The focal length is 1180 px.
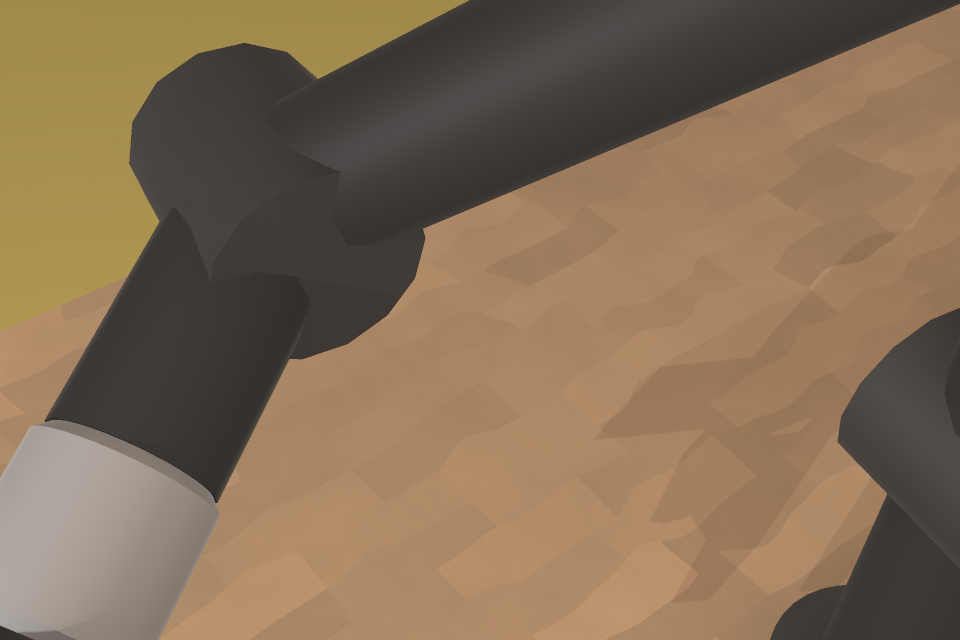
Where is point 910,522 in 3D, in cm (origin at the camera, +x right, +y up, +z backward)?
(11.0, -5.2, -30.1)

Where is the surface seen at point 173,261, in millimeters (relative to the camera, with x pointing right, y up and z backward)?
(-66, 13, -253)

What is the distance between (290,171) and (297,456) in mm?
234

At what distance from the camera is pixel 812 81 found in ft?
2.21

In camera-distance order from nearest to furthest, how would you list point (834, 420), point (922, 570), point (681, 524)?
point (922, 570)
point (681, 524)
point (834, 420)

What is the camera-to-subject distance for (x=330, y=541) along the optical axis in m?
0.44

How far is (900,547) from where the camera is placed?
0.31 metres

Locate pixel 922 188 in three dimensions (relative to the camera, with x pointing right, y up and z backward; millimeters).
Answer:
(227, 67, -606)

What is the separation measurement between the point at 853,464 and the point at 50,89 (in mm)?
1780

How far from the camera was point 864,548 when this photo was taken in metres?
0.33

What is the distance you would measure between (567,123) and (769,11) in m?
0.04

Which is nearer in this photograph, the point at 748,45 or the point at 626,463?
the point at 748,45

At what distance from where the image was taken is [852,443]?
0.30 metres

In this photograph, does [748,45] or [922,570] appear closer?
[748,45]

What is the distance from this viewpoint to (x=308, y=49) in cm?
208.5

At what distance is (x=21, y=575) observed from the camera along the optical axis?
223 mm

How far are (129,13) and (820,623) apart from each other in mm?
2030

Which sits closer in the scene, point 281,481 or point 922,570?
point 922,570

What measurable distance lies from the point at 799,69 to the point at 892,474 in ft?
0.39

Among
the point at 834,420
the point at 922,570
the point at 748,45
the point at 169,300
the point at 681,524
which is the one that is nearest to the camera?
the point at 748,45

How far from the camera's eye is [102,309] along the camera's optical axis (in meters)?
0.52

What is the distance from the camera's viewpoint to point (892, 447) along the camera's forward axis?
289 mm
